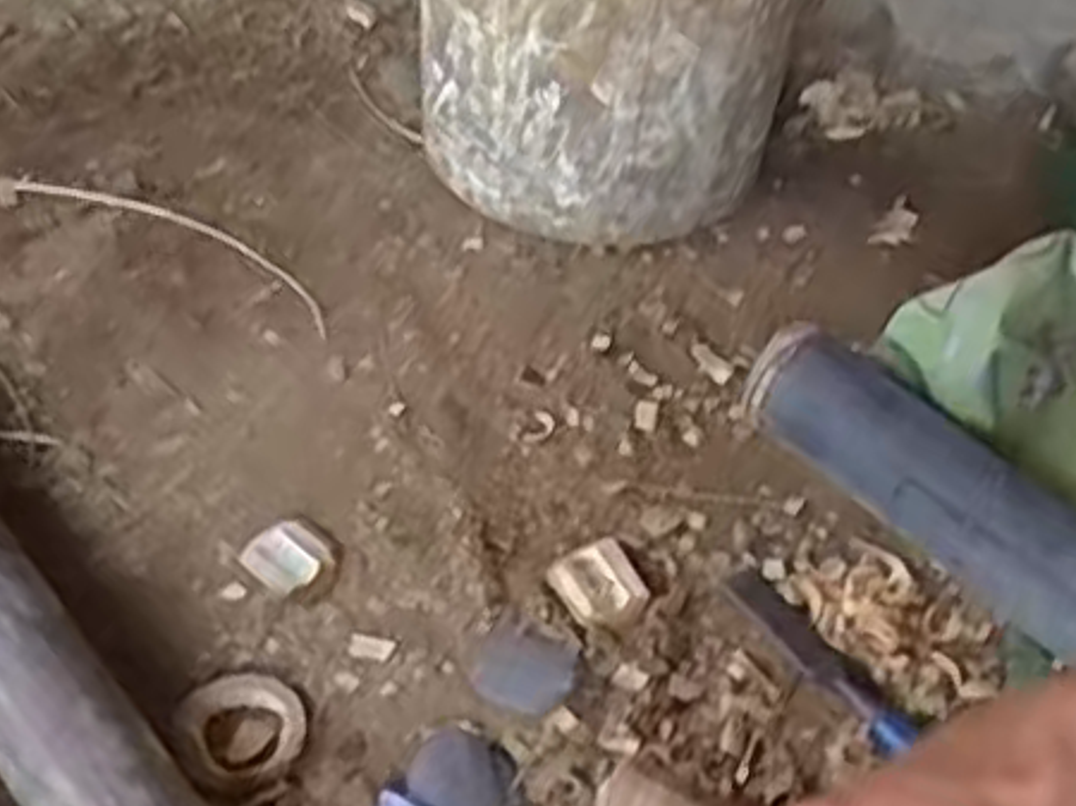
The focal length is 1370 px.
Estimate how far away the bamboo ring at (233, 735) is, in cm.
69.6
